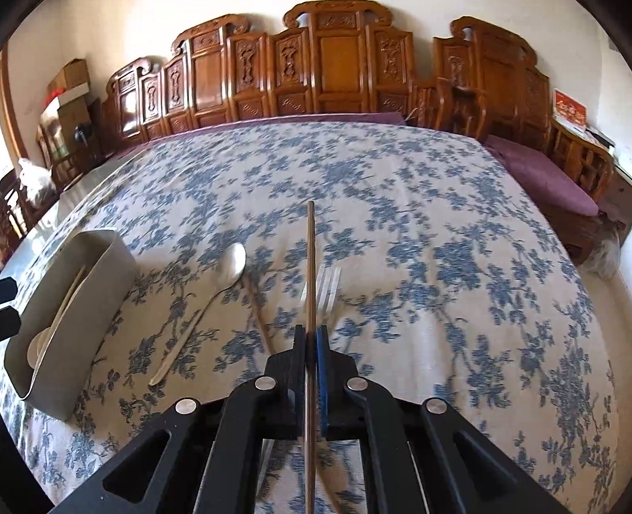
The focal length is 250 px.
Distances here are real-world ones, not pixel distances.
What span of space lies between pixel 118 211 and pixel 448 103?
0.795 metres

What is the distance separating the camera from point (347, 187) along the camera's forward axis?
0.315m

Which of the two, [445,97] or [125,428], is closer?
[125,428]

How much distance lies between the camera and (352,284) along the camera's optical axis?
0.206m

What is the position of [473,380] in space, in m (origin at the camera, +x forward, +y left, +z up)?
(0.136, -0.110, -0.084)

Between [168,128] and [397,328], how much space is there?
1.669 meters

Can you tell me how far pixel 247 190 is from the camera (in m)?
0.328

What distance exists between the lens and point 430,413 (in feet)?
0.194

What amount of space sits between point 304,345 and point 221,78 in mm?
1464

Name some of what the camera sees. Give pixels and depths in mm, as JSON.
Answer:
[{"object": "carved wooden bench", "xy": [332, 71], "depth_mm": 967}]

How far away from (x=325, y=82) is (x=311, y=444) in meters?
1.293

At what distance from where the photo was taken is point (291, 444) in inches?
4.75

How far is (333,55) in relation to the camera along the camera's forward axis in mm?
922

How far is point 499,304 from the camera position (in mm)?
177

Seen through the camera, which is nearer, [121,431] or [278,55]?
[121,431]

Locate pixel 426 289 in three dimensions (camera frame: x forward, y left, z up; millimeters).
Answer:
(195, -92, -26)

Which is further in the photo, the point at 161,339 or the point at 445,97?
the point at 445,97

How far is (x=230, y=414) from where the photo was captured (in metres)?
0.058
